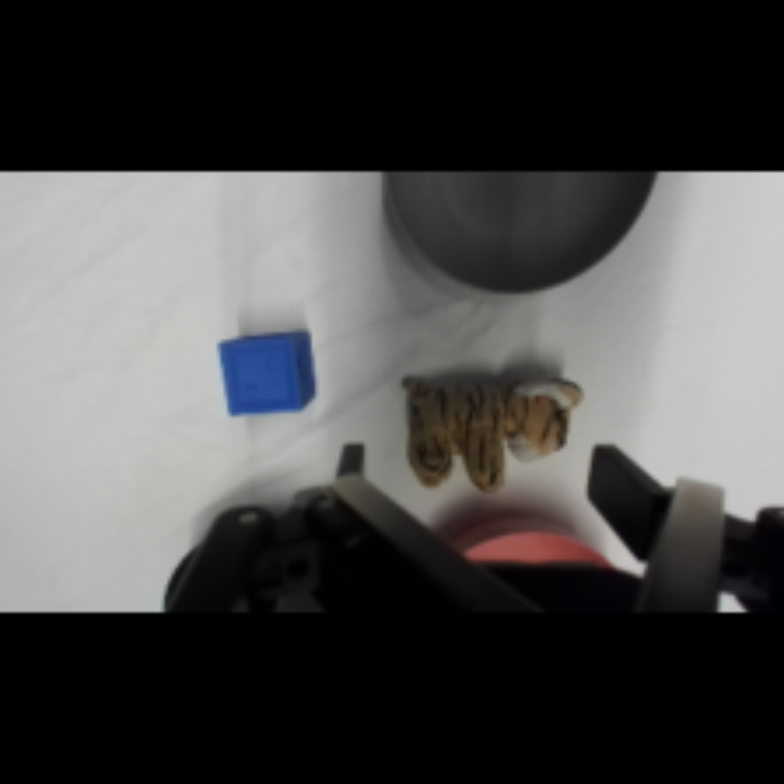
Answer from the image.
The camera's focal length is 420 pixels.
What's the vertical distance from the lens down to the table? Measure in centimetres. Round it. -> 35
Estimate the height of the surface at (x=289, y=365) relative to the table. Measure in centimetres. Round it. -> 5
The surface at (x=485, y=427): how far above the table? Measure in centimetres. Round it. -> 6
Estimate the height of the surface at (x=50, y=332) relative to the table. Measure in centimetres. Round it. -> 0
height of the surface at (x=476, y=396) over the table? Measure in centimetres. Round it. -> 4
